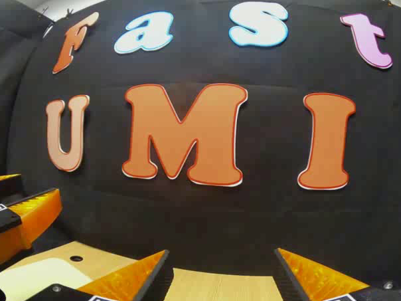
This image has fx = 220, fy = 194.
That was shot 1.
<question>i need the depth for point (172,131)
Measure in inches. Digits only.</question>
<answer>22.4</answer>
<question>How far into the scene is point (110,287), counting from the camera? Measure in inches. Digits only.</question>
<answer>3.2</answer>
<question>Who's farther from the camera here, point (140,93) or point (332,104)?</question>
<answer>point (140,93)</answer>
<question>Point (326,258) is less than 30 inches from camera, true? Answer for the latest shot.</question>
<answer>yes</answer>
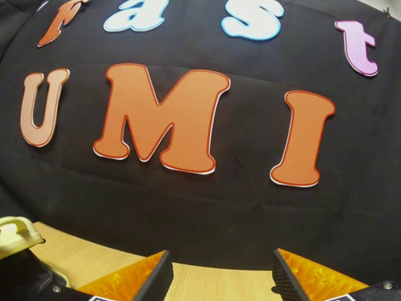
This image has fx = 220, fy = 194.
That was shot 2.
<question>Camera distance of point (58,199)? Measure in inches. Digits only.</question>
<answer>24.2</answer>
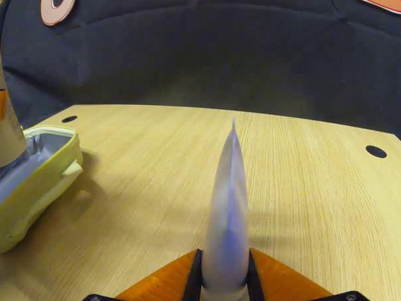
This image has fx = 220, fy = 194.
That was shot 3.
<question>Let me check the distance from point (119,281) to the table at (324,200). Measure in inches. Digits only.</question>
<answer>11.5</answer>
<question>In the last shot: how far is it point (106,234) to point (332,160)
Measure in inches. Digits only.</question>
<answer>15.9</answer>
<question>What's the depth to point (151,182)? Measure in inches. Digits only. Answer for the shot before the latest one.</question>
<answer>22.3</answer>
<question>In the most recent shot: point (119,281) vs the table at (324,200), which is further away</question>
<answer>table at (324,200)</answer>
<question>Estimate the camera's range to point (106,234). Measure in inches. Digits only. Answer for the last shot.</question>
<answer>9.4</answer>
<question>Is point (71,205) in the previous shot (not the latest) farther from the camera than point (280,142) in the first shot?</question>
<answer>yes</answer>
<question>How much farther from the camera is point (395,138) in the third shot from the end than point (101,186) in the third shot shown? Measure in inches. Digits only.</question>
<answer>5.9</answer>
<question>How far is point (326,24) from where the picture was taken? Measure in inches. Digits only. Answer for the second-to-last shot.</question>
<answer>20.2</answer>
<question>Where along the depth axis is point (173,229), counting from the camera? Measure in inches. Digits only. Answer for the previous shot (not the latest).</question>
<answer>22.9</answer>
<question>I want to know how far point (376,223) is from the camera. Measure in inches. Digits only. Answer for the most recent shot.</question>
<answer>8.5</answer>
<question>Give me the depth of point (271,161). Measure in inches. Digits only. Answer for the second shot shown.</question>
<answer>21.3</answer>
